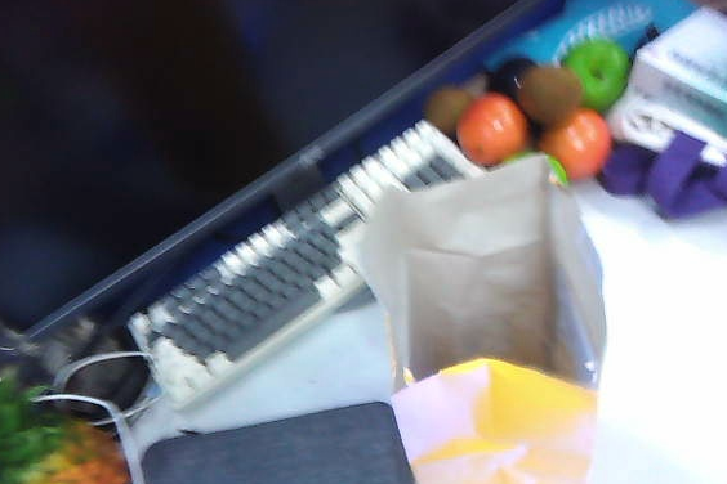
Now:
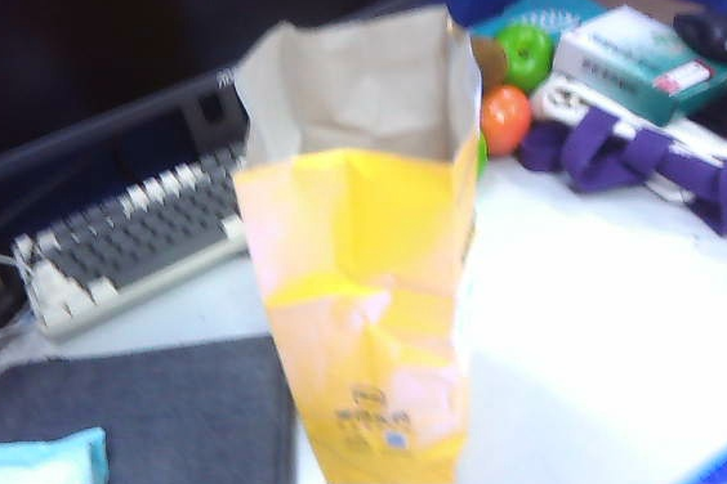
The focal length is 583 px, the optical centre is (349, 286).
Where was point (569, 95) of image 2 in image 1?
[650, 119]
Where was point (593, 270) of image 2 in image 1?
[692, 309]
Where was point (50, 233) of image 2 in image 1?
[161, 307]
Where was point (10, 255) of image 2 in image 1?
[132, 339]
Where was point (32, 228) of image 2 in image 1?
[144, 304]
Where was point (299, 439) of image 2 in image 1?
out of view
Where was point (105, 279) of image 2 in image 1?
[219, 354]
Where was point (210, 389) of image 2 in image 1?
[335, 463]
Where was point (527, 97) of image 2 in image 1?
[604, 118]
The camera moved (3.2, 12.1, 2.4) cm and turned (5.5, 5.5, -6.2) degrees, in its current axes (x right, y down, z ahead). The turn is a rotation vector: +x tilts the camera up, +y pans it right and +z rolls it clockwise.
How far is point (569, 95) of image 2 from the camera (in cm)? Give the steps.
Match in image 1: (650, 119)
Lens distortion: small
Without the rotation = (650, 119) rotated by (-5.5, -5.5, 6.2) degrees = (589, 212)
Disparity in y = 212 − 95 = 117 px
Pixels from centre = 212 − 286 = -74 px
Depth = (focal length × move down − pixels from centre × move ahead) ÷ disparity = (583 × 12.1 − (-74) × 2.4) ÷ 117 = (7054.3 − (-177.6)) ÷ 117 = 7231.9 ÷ 117 = 61.8 cm
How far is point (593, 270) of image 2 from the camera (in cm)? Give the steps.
Match in image 1: (692, 309)
Lens distortion: small
Without the rotation = (692, 309) rotated by (-5.5, -5.5, 6.2) degrees = (617, 396)
Disparity in y = 396 − 270 = 126 px
Pixels from centre = 396 − 286 = 110 px
Depth = (focal length × move down − pixels from centre × move ahead) ÷ disparity = (583 × 12.1 − 110 × 2.4) ÷ 126 = (7054.3 − 264) ÷ 126 = 6790.3 ÷ 126 = 53.9 cm
